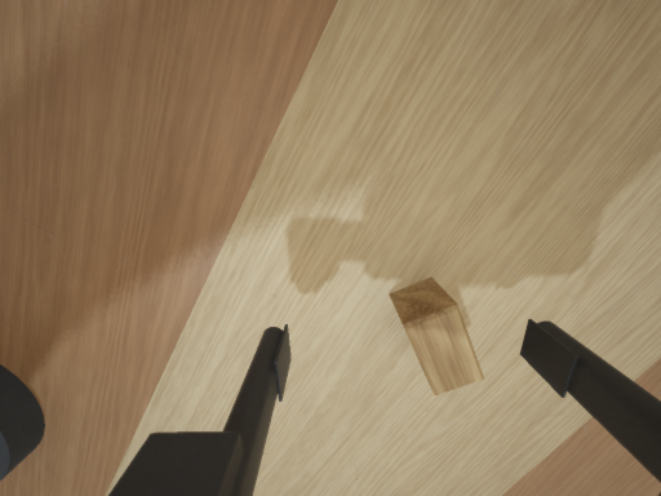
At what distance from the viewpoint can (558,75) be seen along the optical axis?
9.8cm

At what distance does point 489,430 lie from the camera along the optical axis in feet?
0.49

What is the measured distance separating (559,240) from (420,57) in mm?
102

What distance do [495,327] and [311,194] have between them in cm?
11.5

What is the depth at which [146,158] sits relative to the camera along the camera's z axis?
108 mm

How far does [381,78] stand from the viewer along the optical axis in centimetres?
9.8

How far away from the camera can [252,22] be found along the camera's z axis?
0.09 m

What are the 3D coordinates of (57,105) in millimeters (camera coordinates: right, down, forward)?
(-111, -58, 102)

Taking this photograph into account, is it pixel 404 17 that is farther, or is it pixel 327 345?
pixel 327 345

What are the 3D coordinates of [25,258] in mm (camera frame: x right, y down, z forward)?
(-147, 5, 122)

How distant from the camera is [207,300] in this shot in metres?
0.13

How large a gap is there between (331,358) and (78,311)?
5.24 inches

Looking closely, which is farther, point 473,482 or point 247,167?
point 473,482

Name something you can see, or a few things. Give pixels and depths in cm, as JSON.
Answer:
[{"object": "block", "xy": [438, 336], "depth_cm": 9.8}]

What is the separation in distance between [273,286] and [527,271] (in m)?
0.12

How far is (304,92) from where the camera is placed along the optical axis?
100mm

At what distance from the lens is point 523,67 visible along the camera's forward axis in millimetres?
97

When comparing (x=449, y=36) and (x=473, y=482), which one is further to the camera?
(x=473, y=482)
